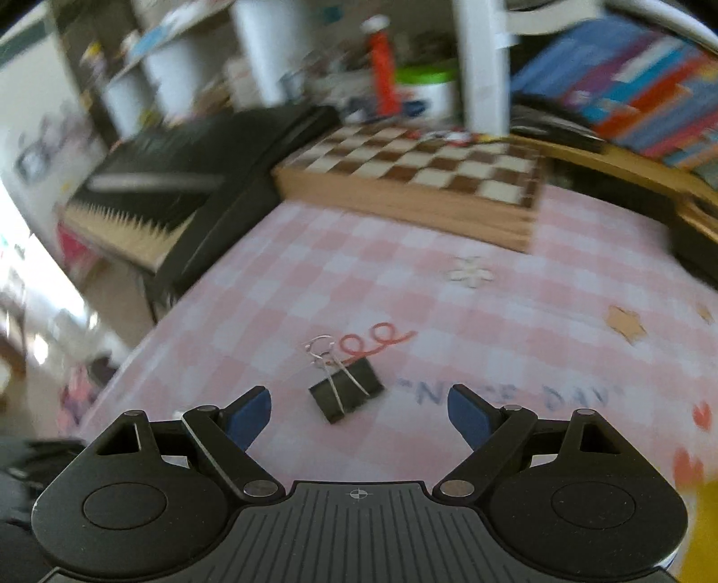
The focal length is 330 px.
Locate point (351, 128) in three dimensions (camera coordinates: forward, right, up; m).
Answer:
(0.397, -0.013, 0.241)

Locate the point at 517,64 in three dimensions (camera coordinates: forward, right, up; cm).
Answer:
(31.0, 20.1, 31.6)

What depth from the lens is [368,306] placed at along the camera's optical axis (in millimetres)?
257

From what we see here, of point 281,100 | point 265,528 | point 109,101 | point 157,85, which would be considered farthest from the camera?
point 109,101

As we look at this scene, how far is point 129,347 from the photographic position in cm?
131.2

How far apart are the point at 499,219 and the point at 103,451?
0.285 meters

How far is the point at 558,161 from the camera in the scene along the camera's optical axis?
33.2cm

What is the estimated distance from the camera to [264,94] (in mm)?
521

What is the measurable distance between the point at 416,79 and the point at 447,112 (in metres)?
0.066

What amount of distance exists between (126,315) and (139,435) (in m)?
1.839

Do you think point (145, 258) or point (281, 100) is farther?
point (281, 100)

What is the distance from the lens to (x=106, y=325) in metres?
1.466

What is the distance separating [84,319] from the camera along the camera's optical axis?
1558 mm

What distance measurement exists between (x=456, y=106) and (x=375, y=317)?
1.212 ft

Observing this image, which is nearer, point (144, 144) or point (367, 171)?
point (367, 171)

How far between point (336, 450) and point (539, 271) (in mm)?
210

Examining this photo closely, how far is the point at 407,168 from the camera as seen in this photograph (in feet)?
0.976

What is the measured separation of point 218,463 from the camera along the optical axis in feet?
0.203

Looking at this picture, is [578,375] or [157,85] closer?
[578,375]

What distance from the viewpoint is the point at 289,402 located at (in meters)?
0.215

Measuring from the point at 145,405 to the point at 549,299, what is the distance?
1.109 ft

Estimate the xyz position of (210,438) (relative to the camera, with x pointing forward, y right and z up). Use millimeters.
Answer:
(73, -37, -32)

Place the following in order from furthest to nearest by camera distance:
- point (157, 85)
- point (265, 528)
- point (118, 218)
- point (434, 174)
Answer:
point (157, 85)
point (118, 218)
point (434, 174)
point (265, 528)
